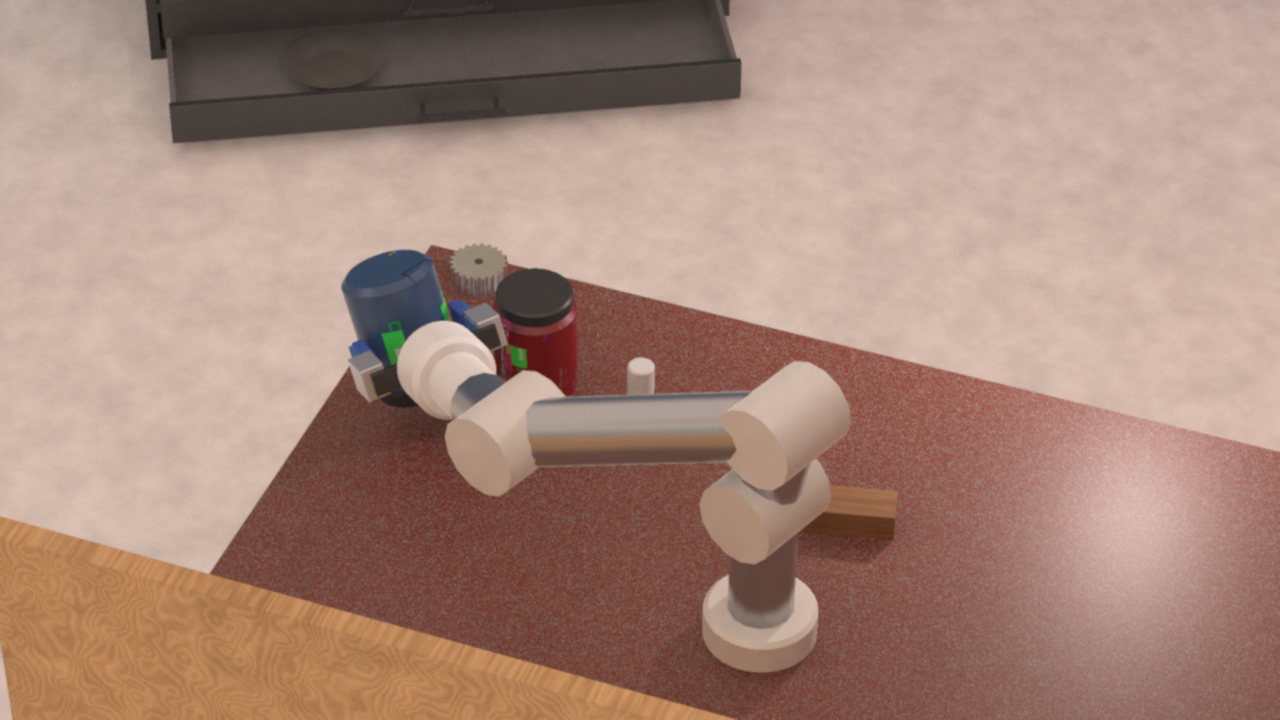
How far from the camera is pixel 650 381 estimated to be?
10.078 ft

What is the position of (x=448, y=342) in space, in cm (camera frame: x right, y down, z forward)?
(-16.3, -1.5, 293.6)

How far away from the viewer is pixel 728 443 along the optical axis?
9.004ft

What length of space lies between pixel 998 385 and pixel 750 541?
0.464 meters

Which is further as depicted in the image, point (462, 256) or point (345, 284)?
point (462, 256)

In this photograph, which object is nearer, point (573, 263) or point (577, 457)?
point (577, 457)

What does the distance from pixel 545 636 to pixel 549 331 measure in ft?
0.999

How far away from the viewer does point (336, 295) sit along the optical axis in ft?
15.319

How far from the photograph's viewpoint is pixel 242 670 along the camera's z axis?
2541 millimetres

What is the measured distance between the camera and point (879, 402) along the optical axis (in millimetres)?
3151

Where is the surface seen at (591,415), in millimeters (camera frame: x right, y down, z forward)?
(-39, 45, 2783)

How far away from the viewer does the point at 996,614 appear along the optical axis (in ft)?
9.657

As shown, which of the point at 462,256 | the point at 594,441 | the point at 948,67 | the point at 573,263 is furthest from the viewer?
the point at 948,67

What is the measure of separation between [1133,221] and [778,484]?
2.179 m

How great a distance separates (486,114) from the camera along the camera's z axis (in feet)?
16.081

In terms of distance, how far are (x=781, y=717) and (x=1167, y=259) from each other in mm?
2040

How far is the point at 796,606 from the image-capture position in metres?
2.899

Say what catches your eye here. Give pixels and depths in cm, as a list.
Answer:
- jar [538, 327]: 307.5 cm
- gear [478, 269]: 325.9 cm
